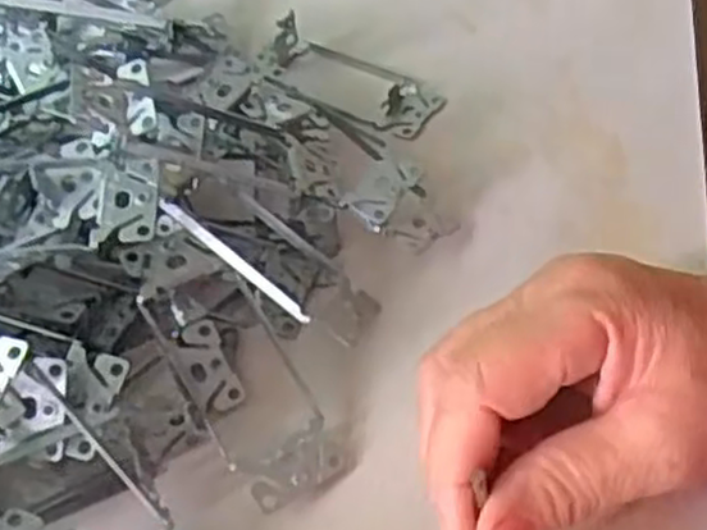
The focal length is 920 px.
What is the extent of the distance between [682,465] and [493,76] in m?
0.24

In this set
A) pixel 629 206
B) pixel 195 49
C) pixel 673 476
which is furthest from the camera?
pixel 195 49

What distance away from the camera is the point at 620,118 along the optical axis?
41.8cm

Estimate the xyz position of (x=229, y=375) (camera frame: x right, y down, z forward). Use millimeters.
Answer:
(-43, 39, 353)

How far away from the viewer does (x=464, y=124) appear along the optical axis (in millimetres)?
432

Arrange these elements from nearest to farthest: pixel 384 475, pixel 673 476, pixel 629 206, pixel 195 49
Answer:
pixel 673 476 < pixel 384 475 < pixel 629 206 < pixel 195 49

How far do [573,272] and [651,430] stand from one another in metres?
0.05

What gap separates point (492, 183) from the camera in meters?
0.41

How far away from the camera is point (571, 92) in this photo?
0.44 m

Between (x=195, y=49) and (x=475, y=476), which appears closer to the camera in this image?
(x=475, y=476)

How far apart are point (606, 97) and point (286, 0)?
0.19m

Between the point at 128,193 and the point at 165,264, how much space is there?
1.14 inches

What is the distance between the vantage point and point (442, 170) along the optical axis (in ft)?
1.35

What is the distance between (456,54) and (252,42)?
4.31 inches

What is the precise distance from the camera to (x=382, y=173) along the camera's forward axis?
38.3cm

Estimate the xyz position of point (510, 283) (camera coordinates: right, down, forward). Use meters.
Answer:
(0.064, 0.008, 0.375)

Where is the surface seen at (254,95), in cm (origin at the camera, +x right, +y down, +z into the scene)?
(-4.2, -7.4, 40.8)

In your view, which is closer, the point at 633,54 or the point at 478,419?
the point at 478,419

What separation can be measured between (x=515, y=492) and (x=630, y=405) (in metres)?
0.04

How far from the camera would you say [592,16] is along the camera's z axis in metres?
0.47

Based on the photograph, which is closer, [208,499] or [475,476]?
[475,476]

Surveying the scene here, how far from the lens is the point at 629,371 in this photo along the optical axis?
0.881 feet

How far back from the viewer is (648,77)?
0.43 meters
